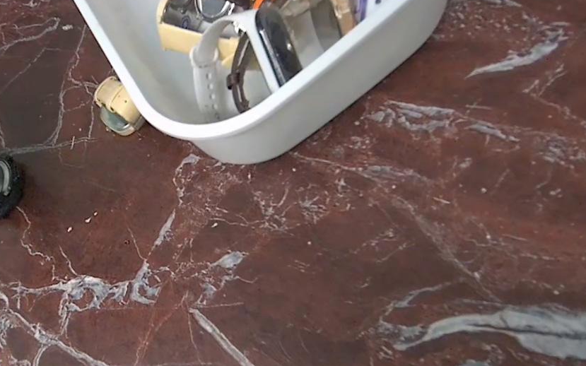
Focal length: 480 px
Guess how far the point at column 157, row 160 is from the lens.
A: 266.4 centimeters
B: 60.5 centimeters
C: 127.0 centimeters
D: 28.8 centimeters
D: 28.8 centimeters
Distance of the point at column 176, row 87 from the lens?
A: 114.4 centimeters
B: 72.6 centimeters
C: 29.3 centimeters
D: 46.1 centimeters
C: 29.3 centimeters
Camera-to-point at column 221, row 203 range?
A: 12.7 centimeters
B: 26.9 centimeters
B: 26.9 centimeters
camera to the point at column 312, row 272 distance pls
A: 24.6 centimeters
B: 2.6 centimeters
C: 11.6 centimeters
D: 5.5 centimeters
A: 24.6 centimeters
